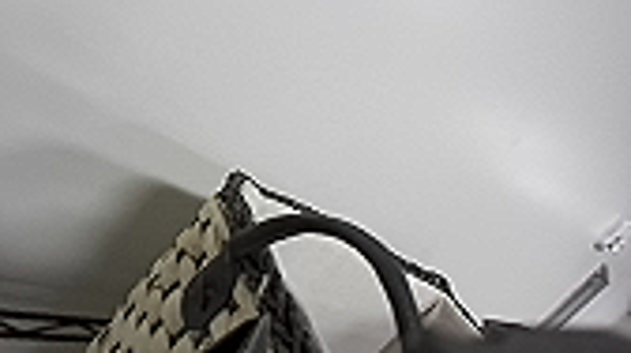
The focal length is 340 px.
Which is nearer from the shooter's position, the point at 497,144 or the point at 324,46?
the point at 324,46

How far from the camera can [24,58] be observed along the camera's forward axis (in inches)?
8.10

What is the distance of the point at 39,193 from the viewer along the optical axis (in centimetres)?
25.2

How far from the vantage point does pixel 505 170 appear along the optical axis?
1.833ft

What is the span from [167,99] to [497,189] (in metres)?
0.547

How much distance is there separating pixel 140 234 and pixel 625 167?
108.6 centimetres

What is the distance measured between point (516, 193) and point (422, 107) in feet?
1.187

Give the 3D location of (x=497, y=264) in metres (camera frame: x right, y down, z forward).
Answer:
(0.435, 0.185, 0.783)

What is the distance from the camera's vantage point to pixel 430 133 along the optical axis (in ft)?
1.372

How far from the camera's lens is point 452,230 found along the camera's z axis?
58.6 centimetres

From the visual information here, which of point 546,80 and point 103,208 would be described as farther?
point 546,80

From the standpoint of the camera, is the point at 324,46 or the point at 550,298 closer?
the point at 324,46

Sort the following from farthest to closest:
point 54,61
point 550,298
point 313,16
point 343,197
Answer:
point 550,298 → point 343,197 → point 313,16 → point 54,61

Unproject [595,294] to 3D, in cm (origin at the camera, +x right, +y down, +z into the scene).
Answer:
(138.2, 53.2, 162.5)

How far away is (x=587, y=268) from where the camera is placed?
125.5cm

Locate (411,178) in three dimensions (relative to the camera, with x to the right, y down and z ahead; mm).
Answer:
(134, -10, 450)

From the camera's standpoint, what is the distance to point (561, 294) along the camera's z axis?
128.6 centimetres

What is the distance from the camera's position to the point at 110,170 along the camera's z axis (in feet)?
0.880

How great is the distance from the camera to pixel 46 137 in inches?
9.24

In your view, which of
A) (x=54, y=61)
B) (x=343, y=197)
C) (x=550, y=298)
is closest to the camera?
(x=54, y=61)

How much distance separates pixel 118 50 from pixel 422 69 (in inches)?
11.13

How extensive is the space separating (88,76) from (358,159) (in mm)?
266
